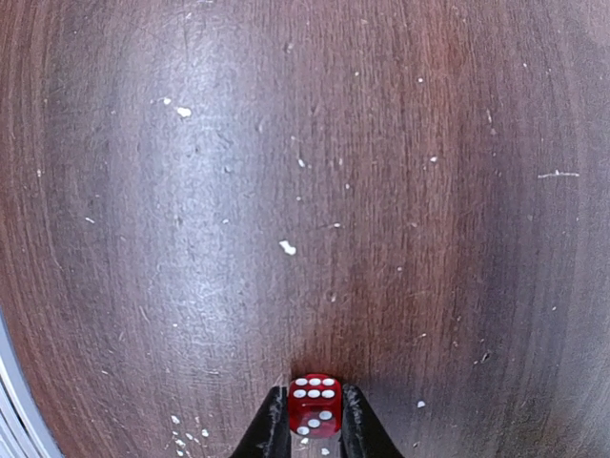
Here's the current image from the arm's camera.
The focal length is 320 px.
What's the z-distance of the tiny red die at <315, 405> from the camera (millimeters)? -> Looks like 86mm.
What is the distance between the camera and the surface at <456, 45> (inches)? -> About 3.0in from the camera.
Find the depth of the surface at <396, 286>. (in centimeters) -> I'd estimate 9.1cm.
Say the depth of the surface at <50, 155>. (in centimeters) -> Approximately 9.3cm.
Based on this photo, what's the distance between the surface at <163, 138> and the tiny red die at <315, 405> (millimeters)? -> Straight line: 92mm.
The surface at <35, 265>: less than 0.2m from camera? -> Yes
